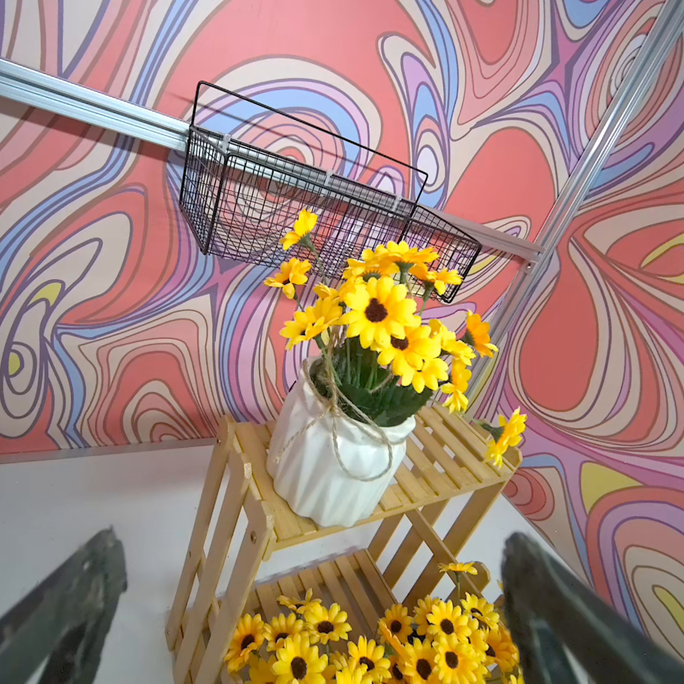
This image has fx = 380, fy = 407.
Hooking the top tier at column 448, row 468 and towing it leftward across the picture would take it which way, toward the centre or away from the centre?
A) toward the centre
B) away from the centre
A
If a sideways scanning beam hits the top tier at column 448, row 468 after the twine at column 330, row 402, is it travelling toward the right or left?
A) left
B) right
B
